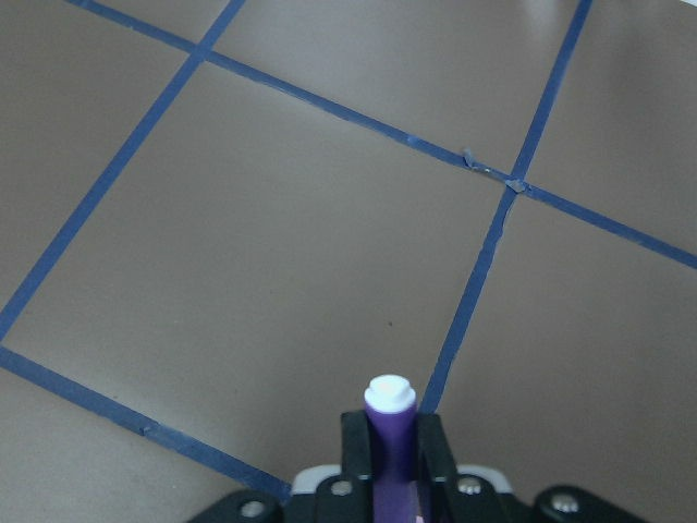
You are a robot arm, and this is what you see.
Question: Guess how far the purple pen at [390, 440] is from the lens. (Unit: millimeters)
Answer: About 137 mm.

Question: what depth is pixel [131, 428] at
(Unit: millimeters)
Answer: 278 mm or so.

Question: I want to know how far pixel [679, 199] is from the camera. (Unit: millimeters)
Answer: Pixel [679, 199] sits about 359 mm away.

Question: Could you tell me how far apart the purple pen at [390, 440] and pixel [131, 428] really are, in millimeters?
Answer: 198 mm

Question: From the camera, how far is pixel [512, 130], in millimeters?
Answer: Looks like 368 mm.

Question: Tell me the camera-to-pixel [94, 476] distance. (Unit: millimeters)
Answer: It's roughly 269 mm from the lens.

